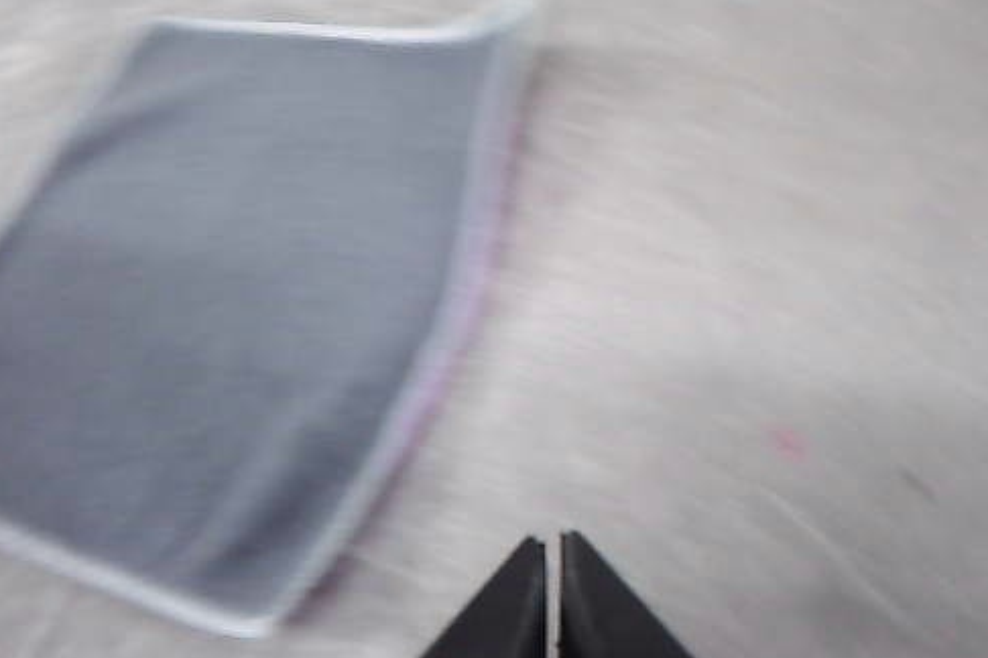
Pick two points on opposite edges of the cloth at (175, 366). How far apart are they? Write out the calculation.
True size ≈ 25.8 cm
Edge pixels: (45, 566), (397, 27)
Apparent size = √((397 - 45)² + (566 - 27)²) = 644 px
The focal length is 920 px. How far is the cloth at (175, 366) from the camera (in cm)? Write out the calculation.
Depth = focal length · true size / apparent size = 920 · 25.8 / 644 = 36.9 cm
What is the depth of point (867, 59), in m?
0.348
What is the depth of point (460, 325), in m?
0.325
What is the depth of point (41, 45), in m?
0.458
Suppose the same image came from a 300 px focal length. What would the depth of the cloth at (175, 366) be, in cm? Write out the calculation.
Depth = focal length · true size / apparent size = 300 · 25.8 / 644 = 12.0 cm
